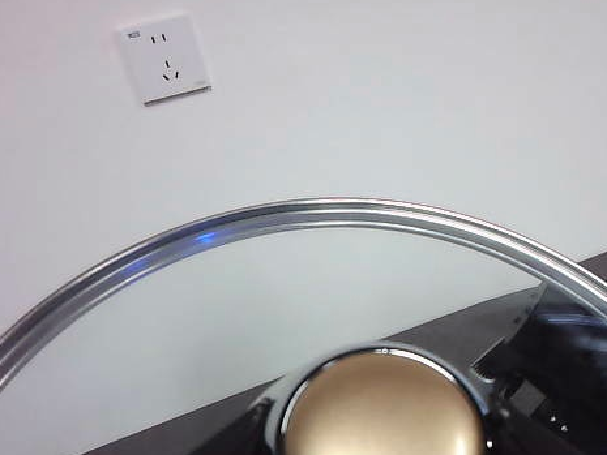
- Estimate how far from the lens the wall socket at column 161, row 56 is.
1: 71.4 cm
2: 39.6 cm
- 1
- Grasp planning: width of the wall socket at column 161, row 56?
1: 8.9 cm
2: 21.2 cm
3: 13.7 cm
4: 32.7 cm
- 1
